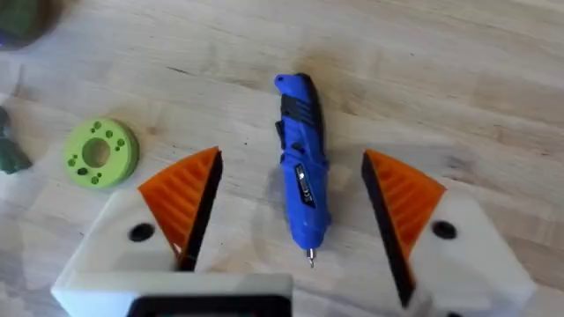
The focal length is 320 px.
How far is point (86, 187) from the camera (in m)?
0.422
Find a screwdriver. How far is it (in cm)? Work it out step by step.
Position in the image: (301, 156)
Opposite edges: (293, 74), (314, 250)
Apparent span = √((314 - 293)² + (250 - 74)²) = 177 px
Actual span ≈ 20.1 cm
Distance from the camera = focal length · actual span / apparent span = 320 · 20.1 / 177 = 36.3 cm
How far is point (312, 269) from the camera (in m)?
0.395
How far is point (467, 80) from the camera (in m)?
0.390
